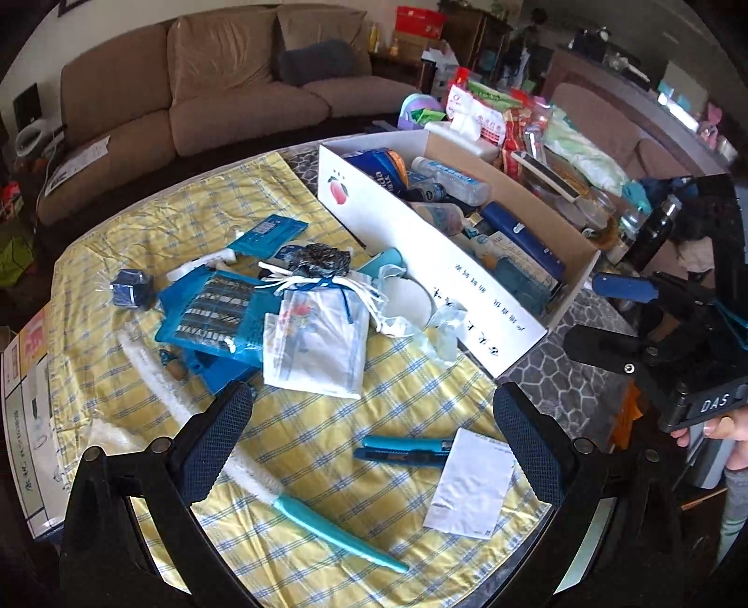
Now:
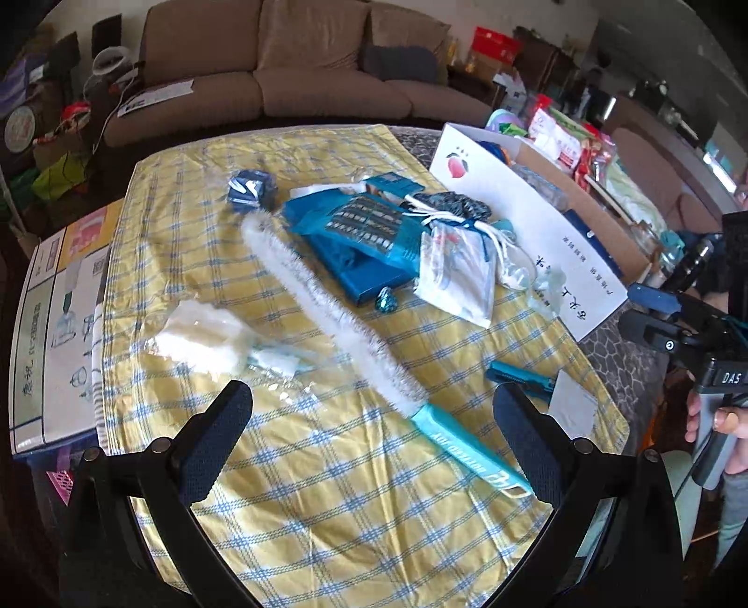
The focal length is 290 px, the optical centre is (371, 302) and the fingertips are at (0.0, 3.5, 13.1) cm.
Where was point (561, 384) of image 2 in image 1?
[460, 446]
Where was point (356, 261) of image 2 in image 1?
[205, 363]
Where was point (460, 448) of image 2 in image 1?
[322, 532]
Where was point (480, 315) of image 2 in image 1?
[342, 391]
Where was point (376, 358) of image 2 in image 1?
[228, 459]
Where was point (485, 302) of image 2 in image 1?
[349, 374]
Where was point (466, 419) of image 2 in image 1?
[328, 505]
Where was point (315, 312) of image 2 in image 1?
[180, 419]
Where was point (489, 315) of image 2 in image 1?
[355, 388]
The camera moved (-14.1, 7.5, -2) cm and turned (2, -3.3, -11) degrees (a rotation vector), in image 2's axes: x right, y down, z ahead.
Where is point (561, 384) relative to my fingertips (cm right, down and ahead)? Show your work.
Match in image 1: (460, 446)
Lens distortion: too large to triangulate
Estimated depth ≈ 26.7 cm
Right of the camera ≈ 21.5 cm
Down from the camera ≈ 9.3 cm
Offset = (right, down, depth) - fingertips = (21.5, 9.3, 26.7) - (0.0, 3.5, 13.1) = (21.5, 5.8, 13.6) cm
Between the fingers? no
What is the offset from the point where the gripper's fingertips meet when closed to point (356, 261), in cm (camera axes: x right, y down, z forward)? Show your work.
Match in image 1: (205, 363)
Lens distortion: too large to triangulate
Estimated depth ≈ 28.0 cm
Right of the camera = (x - centre x) × depth / focal length = (356 - 371) × 28.0 / 290 = -1.4 cm
Down from the camera = (y - centre y) × depth / focal length = (261 - 302) × 28.0 / 290 = -4.0 cm
Offset = (right, down, depth) - fingertips = (-1.4, -4.0, 28.0) - (0.0, 3.5, 13.1) = (-1.4, -7.5, 14.9) cm
Between the fingers? no
